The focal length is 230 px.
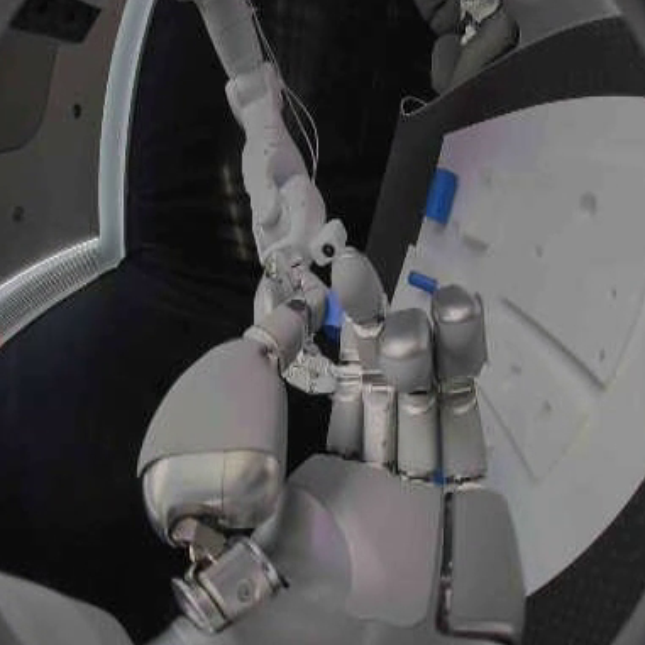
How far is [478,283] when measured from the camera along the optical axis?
0.21m

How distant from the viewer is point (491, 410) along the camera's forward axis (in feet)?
0.53

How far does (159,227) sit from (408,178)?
1431mm

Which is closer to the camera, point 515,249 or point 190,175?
point 515,249

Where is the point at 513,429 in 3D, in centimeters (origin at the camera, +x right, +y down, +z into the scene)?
(14.4, 6.4, 13.1)

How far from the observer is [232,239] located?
113.4cm

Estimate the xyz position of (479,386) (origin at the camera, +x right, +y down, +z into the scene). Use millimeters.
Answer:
(145, 47, 180)

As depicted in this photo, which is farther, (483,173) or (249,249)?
(249,249)

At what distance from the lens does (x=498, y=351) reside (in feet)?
0.54

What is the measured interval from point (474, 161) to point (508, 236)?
11.2cm

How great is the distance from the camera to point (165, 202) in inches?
44.62

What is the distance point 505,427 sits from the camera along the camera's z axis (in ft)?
0.46

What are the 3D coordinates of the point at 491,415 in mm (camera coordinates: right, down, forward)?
(147, 65, 162)

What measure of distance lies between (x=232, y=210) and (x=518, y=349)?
4.127 feet

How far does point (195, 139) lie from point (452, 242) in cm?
126.3

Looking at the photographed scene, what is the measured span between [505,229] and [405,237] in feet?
0.87

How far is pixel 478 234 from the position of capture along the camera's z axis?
0.649ft

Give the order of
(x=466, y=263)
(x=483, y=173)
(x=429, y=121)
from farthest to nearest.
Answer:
(x=429, y=121)
(x=466, y=263)
(x=483, y=173)

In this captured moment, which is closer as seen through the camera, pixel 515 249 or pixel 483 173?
pixel 515 249

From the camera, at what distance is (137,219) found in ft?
3.91

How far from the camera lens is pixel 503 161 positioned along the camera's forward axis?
0.576 feet

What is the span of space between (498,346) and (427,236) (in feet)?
0.69

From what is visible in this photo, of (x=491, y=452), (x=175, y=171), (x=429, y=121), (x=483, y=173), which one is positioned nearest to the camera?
(x=491, y=452)
